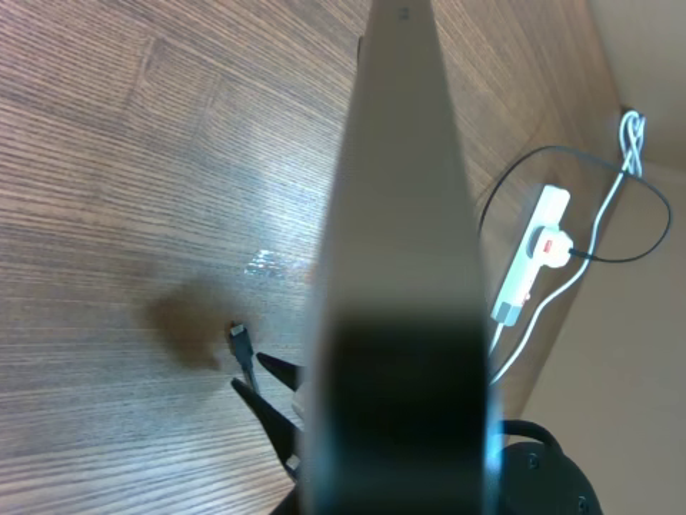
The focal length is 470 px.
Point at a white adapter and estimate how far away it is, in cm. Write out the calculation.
Location: (543, 251)
Edge pixels: (512, 325), (569, 193)
Span in the image = sqrt((569 - 512)^2 + (325 - 193)^2) = 144 px
Actual span: about 20.1 cm
Depth = focal length * actual span / span in the image = 470 * 20.1 / 144 = 65.6 cm
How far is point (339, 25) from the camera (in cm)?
28.8
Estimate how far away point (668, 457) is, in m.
0.849
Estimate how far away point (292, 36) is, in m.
0.267
